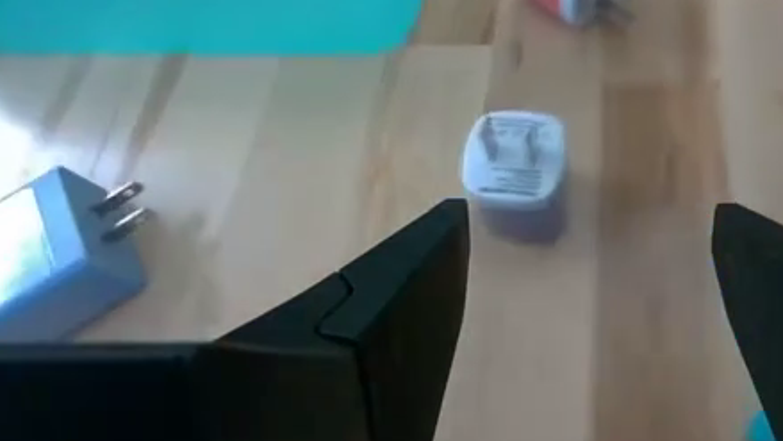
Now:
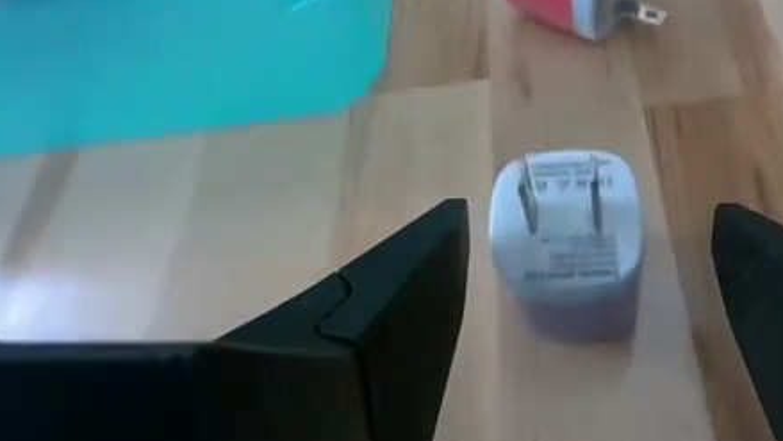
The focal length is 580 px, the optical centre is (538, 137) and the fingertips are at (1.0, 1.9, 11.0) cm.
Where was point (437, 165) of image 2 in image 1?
[442, 105]
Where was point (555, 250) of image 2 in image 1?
[500, 175]
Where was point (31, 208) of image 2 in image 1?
[152, 97]
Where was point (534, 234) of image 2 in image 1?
[491, 163]
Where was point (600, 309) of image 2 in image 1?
[528, 217]
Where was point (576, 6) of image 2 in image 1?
[562, 0]
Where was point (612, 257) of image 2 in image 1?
[536, 184]
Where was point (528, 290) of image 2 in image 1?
[480, 198]
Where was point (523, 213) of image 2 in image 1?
[484, 148]
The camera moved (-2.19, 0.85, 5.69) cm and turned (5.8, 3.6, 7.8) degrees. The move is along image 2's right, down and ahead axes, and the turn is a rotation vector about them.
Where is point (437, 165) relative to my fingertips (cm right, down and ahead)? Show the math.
Same point in image 1: (442, 105)
Lens distortion: small
Without the rotation = (442, 105) rotated by (-5.8, -3.6, -7.8) degrees = (405, 180)
Shift in x = 405 - 437 = -32 px
Pixels from centre = 405 - 538 = -133 px
Depth = (focal length * move right - pixels from centre * move ahead) / shift = (580 * (-2.19) - (-133) * 5.69) / (-32) = (-1270.2 - (-756.77)) / (-32) = -513.43 / (-32) = 16.0 cm
Right of the camera = (x - centre x) * depth / focal length = (437 - 538) * 16.0 / 580 = -2.8 cm
Down from the camera = (y - centre y) * depth / focal length = (165 - 137) * 16.0 / 580 = 0.8 cm
From the fingertips = (right, down, depth) - fingertips = (-2.8, 0.8, 16.0) - (1.0, 1.9, 11.0) = (-3.8, -1.1, 5.0) cm
Between the fingers? no
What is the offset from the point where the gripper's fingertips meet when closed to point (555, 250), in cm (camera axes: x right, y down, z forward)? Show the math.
Same point in image 1: (500, 175)
Lens distortion: small
Without the rotation = (500, 175) rotated by (-5.8, -3.6, -7.8) degrees = (472, 242)
Shift in x = 472 - 555 = -83 px
Pixels from centre = 472 - 538 = -66 px
Depth = (focal length * move right - pixels from centre * move ahead) / shift = (580 * (-2.19) - (-66) * 5.69) / (-83) = (-1270.2 - (-375.54)) / (-83) = -894.66 / (-83) = 10.8 cm
Right of the camera = (x - centre x) * depth / focal length = (555 - 538) * 10.8 / 580 = 0.3 cm
Down from the camera = (y - centre y) * depth / focal length = (250 - 137) * 10.8 / 580 = 2.1 cm
From the fingertips = (right, down, depth) - fingertips = (0.3, 2.1, 10.8) - (1.0, 1.9, 11.0) = (-0.7, 0.2, -0.2) cm
Between the fingers? yes
